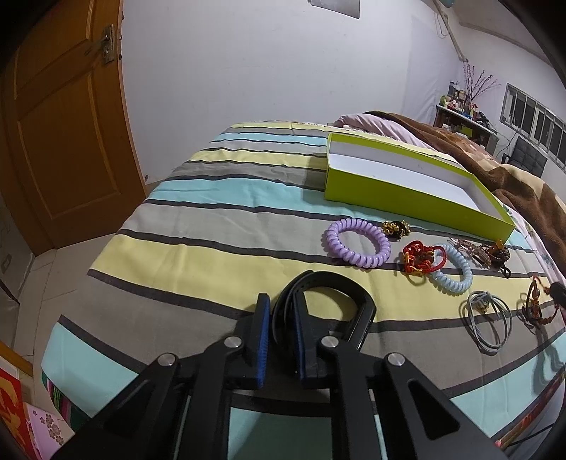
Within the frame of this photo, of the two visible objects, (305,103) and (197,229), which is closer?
(197,229)

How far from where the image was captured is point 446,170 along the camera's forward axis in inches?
10.76

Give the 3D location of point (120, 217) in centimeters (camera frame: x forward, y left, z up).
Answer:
(84.9, 77.5, 12.7)

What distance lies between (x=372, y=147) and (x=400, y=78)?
1747 millimetres

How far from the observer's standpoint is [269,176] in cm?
23.8

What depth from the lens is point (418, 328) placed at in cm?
11.2

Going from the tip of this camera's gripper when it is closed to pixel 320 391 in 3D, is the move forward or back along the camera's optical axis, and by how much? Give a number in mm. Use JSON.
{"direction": "back", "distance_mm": 43}

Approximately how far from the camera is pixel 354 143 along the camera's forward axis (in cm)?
29.2

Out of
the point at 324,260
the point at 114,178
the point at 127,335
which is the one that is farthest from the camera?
the point at 114,178

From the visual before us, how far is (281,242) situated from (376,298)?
0.08 metres

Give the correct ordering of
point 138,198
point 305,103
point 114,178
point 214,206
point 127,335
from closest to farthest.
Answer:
1. point 127,335
2. point 214,206
3. point 114,178
4. point 138,198
5. point 305,103

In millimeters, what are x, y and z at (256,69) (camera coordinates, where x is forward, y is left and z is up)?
(919, 132, 965)

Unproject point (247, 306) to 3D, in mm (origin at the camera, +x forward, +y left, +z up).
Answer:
(124, 19, -37)

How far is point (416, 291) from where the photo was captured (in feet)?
0.44

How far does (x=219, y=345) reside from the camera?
7.6 cm

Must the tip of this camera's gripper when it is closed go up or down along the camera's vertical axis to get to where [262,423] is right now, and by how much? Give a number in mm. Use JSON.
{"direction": "down", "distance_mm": 49}

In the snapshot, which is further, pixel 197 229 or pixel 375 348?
pixel 197 229

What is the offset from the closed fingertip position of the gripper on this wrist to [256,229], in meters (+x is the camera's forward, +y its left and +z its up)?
(0.044, 0.019, 0.046)

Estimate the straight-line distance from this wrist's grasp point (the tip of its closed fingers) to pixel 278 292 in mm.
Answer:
5

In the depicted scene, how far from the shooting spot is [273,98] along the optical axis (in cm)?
108.3

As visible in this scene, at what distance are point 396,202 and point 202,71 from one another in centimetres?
118.9

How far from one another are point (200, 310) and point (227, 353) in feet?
0.18

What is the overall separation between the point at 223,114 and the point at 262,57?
0.41 meters

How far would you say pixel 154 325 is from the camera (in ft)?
0.35

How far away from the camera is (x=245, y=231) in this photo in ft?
0.57

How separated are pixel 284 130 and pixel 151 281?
1.252ft
